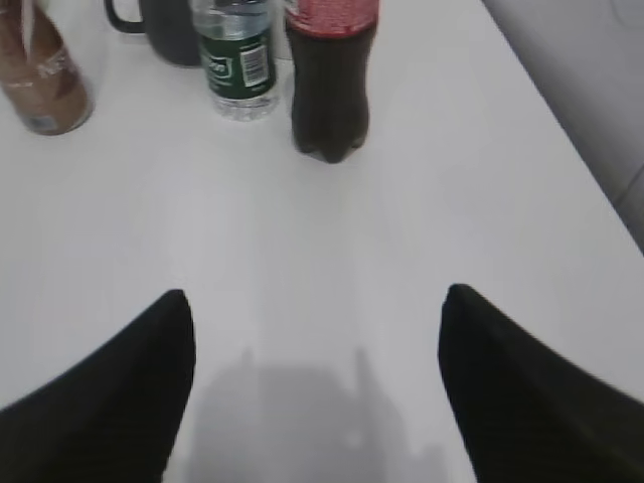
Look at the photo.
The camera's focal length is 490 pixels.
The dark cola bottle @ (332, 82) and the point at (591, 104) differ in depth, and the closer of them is the dark cola bottle @ (332, 82).
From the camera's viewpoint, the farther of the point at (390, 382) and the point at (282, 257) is the point at (282, 257).
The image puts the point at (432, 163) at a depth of 0.377 metres.
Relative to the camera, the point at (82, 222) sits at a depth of 0.348 metres.
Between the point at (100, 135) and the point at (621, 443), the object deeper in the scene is the point at (100, 135).
